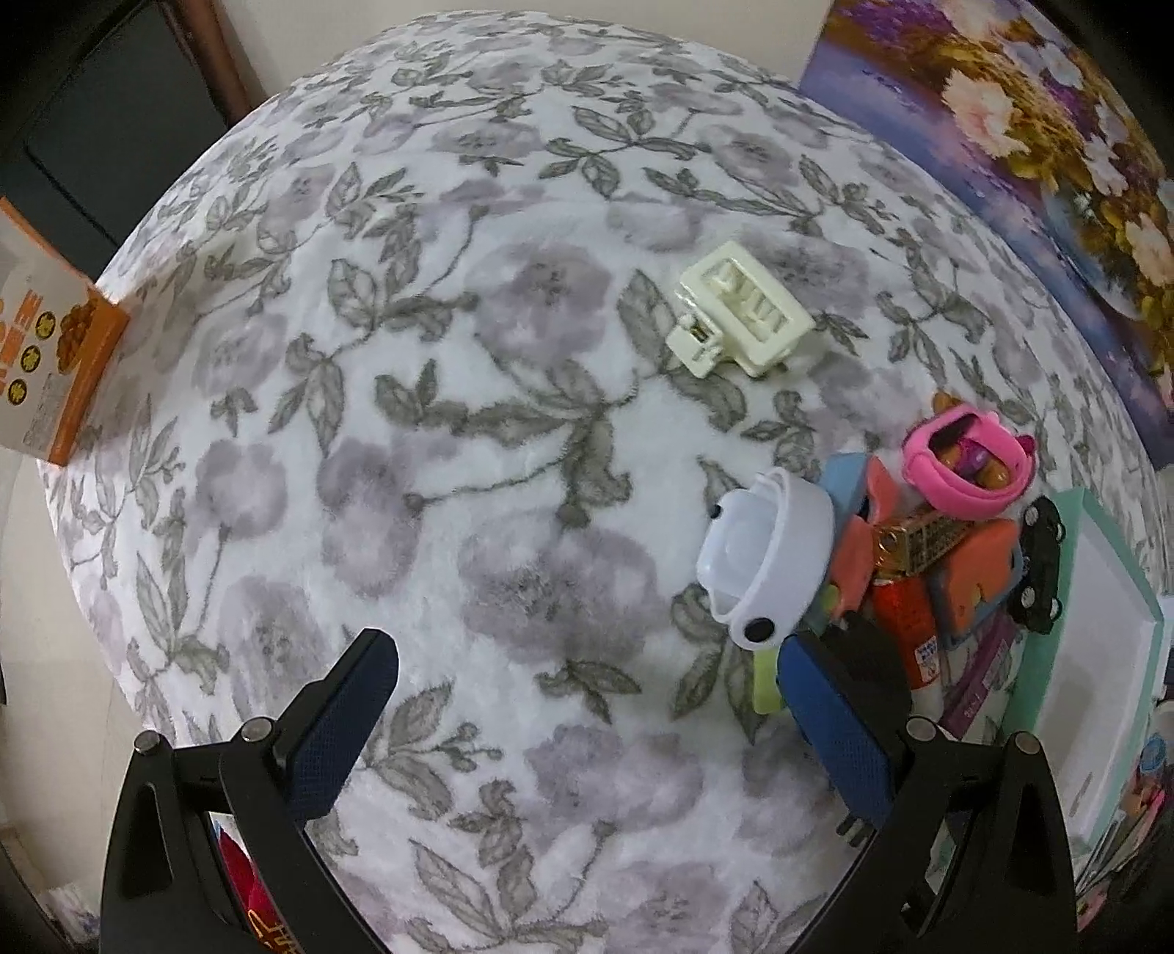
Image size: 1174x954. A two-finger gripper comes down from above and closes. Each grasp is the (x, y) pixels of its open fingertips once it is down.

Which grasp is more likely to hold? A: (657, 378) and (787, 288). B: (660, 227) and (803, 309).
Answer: A

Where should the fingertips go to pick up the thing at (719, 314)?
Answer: [[652, 284], [808, 374]]

